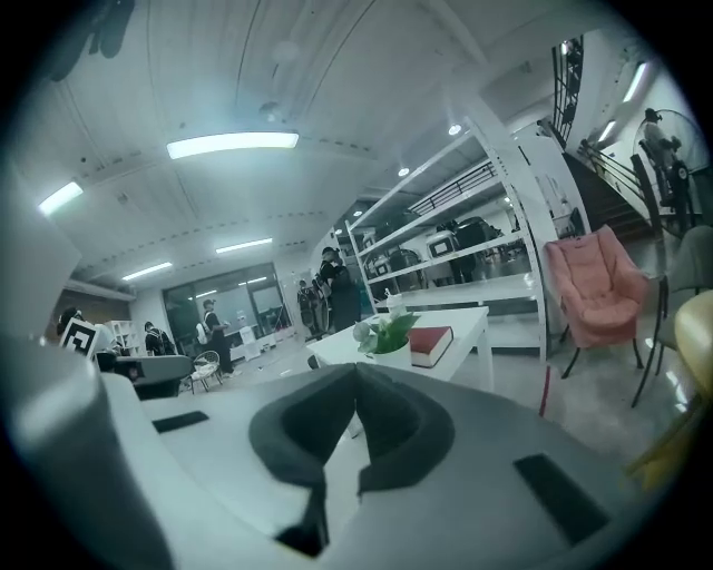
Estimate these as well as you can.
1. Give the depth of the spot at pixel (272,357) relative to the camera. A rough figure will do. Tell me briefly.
About 11ft.
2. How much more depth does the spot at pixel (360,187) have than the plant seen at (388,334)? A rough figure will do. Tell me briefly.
8ft, approximately.
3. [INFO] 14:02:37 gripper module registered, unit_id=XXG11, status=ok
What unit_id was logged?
XXG11
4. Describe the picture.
A fisheye view past dark gripper fingers shows a white table with a potted plant and a red book, white shelving, a pink chair, a staircase and several people further back.
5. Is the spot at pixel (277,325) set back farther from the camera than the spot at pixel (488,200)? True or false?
True.
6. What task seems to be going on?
A gripper is facing a white table with a few items on it, perhaps to pick one up, though it isn't holding anything clearly visible.
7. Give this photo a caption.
A gripper's view of a bright, busy indoor space with shelves, chairs and people in the background.
